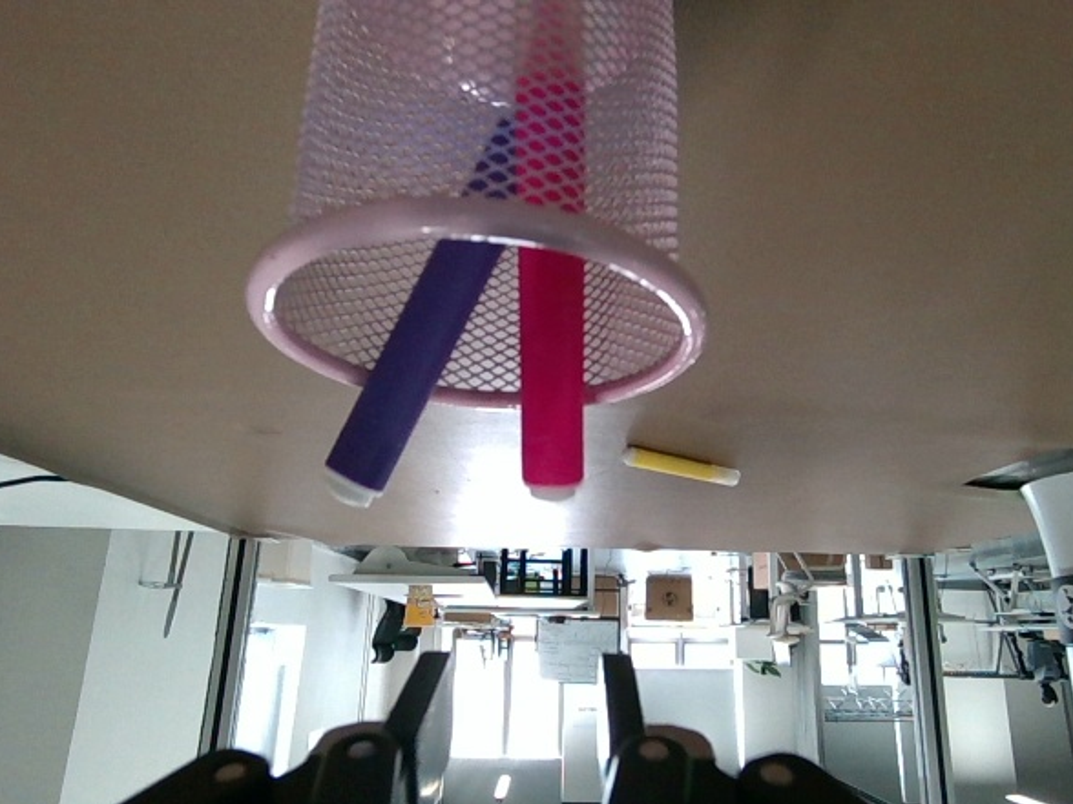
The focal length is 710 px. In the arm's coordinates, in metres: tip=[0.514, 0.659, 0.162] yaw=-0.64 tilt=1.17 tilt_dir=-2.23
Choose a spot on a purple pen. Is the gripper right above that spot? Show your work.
Purple pen: at (416, 376)
Spot straight below the gripper: (554, 114)
Offset right in the picture ≈ -0.021 m
Offset up in the picture ≈ 0.049 m, after correcting for the viewing angle (in raw pixels, the point is below the landing spot)
Picture right, in the arm's axes = (cos(yaw), sin(yaw)) = (cos(-0.64), sin(-0.64)) = (0.802, -0.597)
Picture up, in the arm's axes = (-sin(yaw), cos(yaw)) = (0.597, 0.802)
Move = offset right × picture right + offset up × picture up = -0.021 × (0.802, -0.597) + 0.049 × (0.597, 0.802) = (0.012, 0.052) m
Goal = tip + move = (0.514, 0.659) + (0.012, 0.052) = (0.526, 0.711) m
Distance to move = √(0.012² + 0.052²) = 0.053 m
Lined up (within 0.02 m)? 0.053 ≥ 0.02, so no
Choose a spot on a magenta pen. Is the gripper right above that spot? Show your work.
Magenta pen: at (552, 345)
Spot straight below the gripper: (554, 114)
Offset right in the picture ≈ 0.004 m
Offset up in the picture ≈ 0.044 m, after correcting for the viewing angle (in raw pixels, the point is below the landing spot)
Picture right, in the arm's axes = (cos(yaw), sin(yaw)) = (cos(-0.64), sin(-0.64)) = (0.802, -0.597)
Picture up, in the arm's axes = (-sin(yaw), cos(yaw)) = (0.597, 0.802)
Move = offset right × picture right + offset up × picture up = 0.004 × (0.802, -0.597) + 0.044 × (0.597, 0.802) = (0.029, 0.033) m
Goal = tip + move = (0.514, 0.659) + (0.029, 0.033) = (0.543, 0.692) m
Distance to move = √(0.029² + 0.033²) = 0.044 m
Lined up (within 0.02 m)? 0.044 ≥ 0.02, so no
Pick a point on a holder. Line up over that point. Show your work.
Holder: at (283, 312)
Spot straight below the gripper: (554, 114)
Offset right in the picture ≈ -0.049 m
Offset up in the picture ≈ 0.049 m, after correcting for the viewing angle (in raw pixels, the point is below the landing spot)
Picture right, in the arm's axes = (cos(yaw), sin(yaw)) = (cos(-0.64), sin(-0.64)) = (0.802, -0.597)
Picture up, in the arm's axes = (-sin(yaw), cos(yaw)) = (0.597, 0.802)
Move = offset right × picture right + offset up × picture up = -0.049 × (0.802, -0.597) + 0.049 × (0.597, 0.802) = (-0.010, 0.069) m
Goal = tip + move = (0.514, 0.659) + (-0.010, 0.069) = (0.504, 0.728) m
Distance to move = √((-0.010)² + 0.069²) = 0.070 m
Lined up before the move (within 0.02 m)? 0.070 ≥ 0.02, so no
